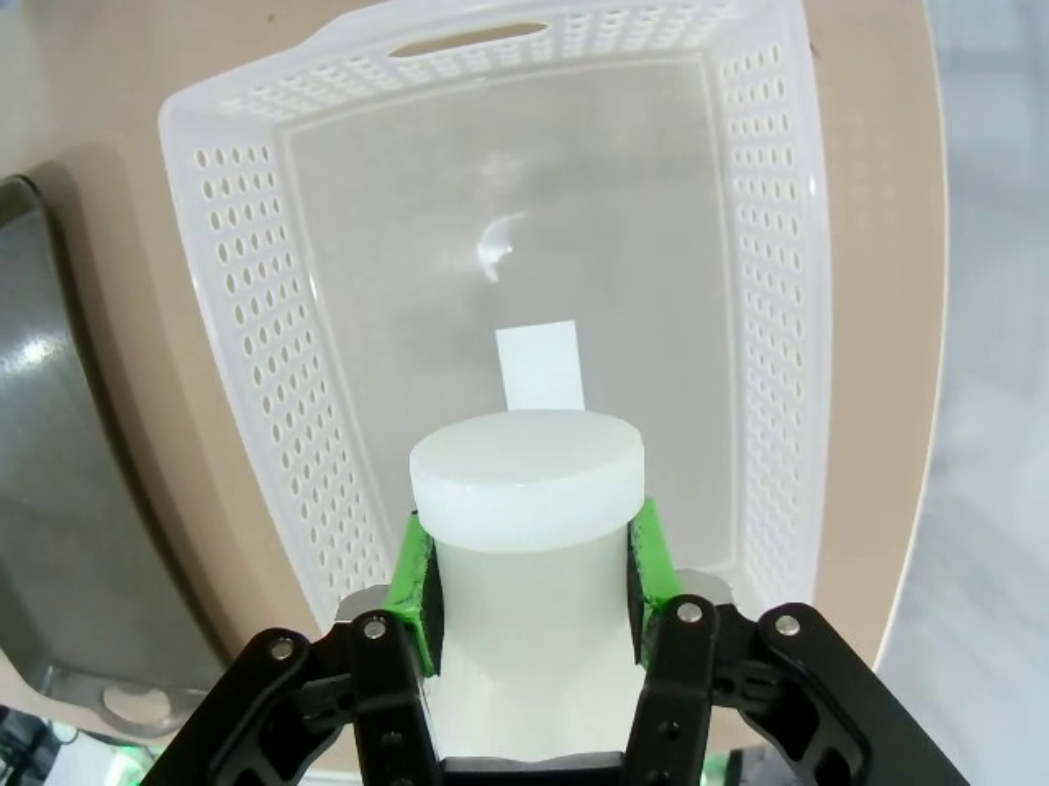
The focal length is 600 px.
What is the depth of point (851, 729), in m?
0.071
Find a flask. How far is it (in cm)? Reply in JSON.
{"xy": [525, 475], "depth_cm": 12.1}
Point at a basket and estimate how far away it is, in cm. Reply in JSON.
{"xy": [248, 328], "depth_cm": 20.4}
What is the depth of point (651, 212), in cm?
24.0
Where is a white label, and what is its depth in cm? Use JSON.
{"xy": [541, 365], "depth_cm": 26.8}
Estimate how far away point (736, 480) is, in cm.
29.0
